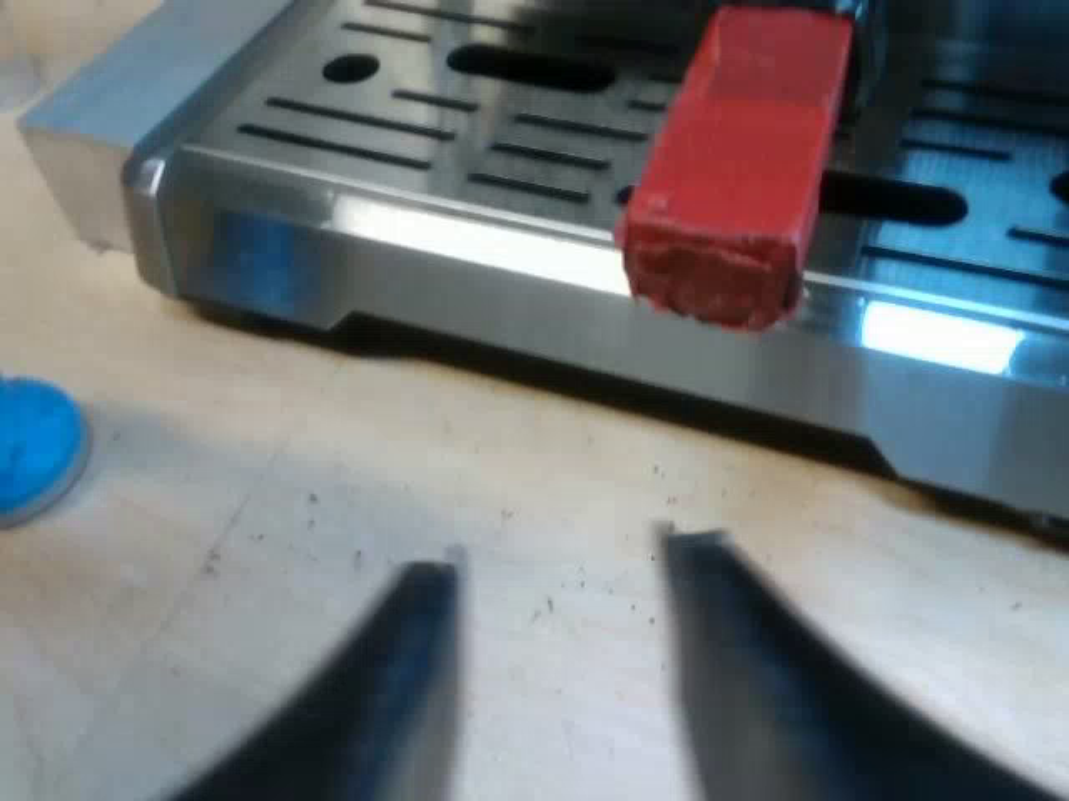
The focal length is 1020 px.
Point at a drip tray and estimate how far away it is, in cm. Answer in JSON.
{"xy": [501, 251], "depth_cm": 27.6}
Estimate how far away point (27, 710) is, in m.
0.26
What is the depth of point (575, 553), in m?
0.27
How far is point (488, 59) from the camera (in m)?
0.34
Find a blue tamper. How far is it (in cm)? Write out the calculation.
Pixel: (25, 451)
Opposite edges: (45, 382), (45, 509)
Span in the image = 509 - 382 = 127 px
Actual span ≈ 3.8 cm
Depth = focal length × actual span / span in the image = 1020 × 3.8 / 127 = 30.5 cm
